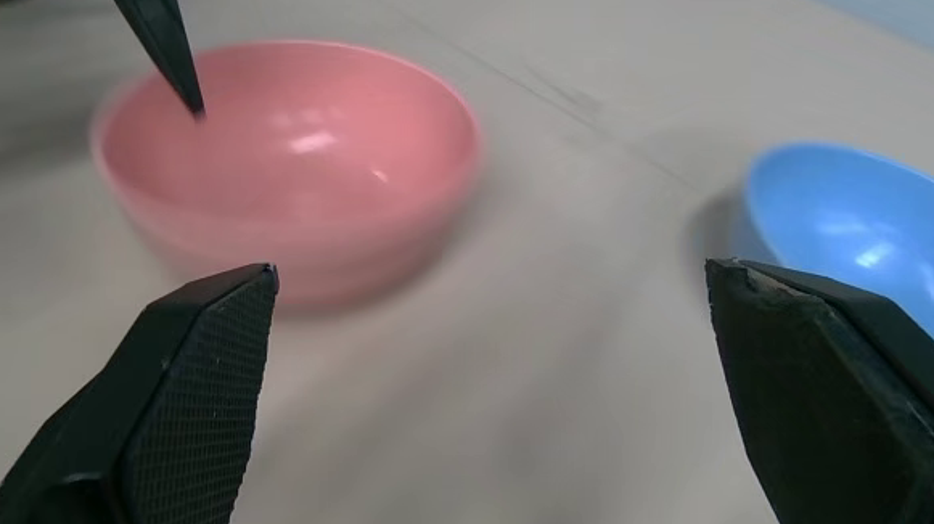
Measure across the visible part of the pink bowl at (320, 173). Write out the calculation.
Physical span ≈ 13.1 cm
Edge pixels: (102, 173), (476, 173)
Span in the image = 476 - 102 = 374 px
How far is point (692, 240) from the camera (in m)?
0.314
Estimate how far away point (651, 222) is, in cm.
31.9
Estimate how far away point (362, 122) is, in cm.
28.9
